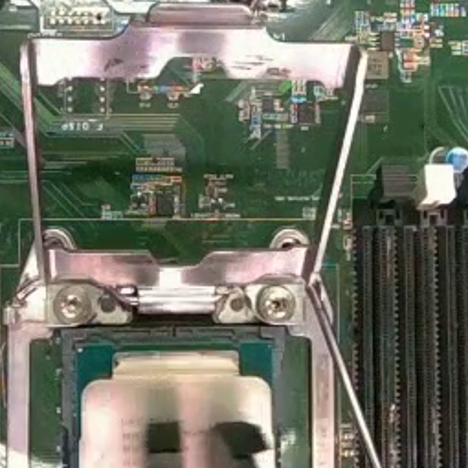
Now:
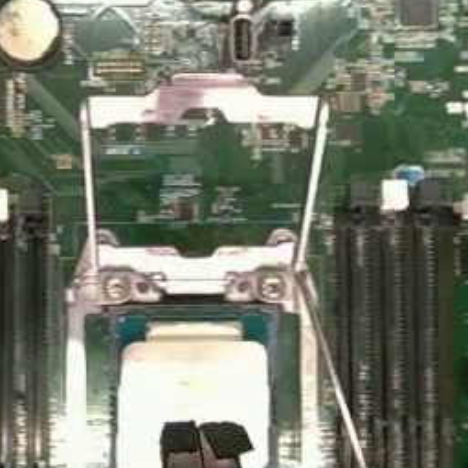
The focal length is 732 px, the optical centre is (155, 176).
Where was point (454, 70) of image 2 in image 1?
out of view
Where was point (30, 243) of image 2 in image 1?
out of view
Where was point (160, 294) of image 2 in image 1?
[130, 313]
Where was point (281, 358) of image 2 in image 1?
[288, 397]
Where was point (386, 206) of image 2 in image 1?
[427, 199]
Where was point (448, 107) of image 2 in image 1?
out of view
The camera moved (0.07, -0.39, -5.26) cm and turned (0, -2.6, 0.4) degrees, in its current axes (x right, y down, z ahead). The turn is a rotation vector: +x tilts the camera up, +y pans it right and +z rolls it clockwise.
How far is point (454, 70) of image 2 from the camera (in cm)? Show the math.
Match in image 1: out of view, so can't triangulate
Depth by eye ≈ 23.0 cm
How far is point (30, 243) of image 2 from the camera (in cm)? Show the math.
Match in image 1: out of view, so can't triangulate
Depth by eye ≈ 22.0 cm
